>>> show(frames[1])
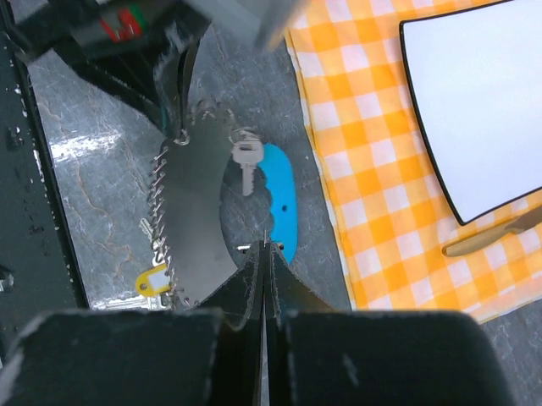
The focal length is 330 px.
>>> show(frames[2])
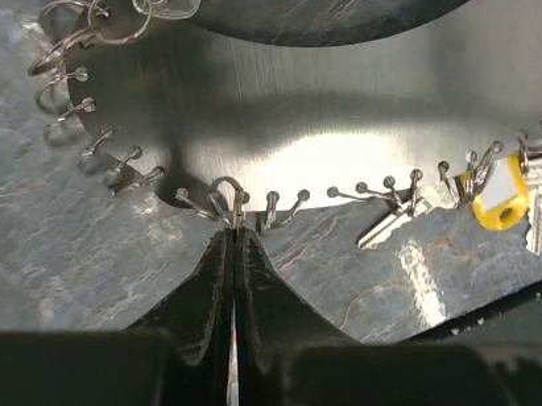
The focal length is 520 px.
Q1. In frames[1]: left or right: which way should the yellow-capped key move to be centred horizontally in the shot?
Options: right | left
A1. right

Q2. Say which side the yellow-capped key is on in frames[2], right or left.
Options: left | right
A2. right

